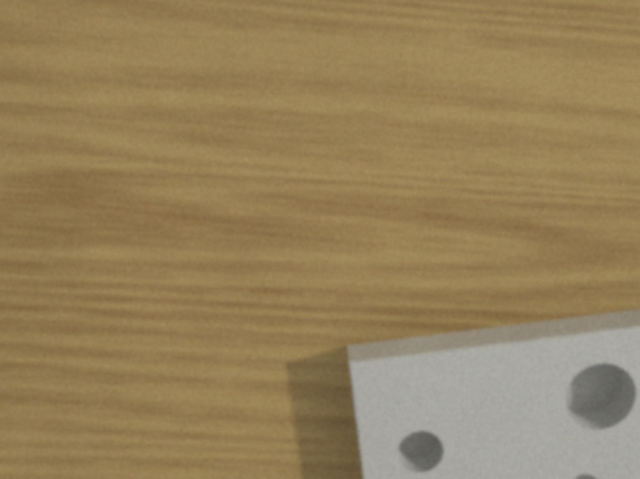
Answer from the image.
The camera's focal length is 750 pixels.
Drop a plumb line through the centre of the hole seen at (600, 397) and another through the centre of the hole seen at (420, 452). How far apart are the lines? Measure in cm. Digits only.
5.7
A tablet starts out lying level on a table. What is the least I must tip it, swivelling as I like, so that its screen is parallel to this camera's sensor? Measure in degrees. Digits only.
14
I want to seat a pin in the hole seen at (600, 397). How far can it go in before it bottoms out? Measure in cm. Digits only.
1.1
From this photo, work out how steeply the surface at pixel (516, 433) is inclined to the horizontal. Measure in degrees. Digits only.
0
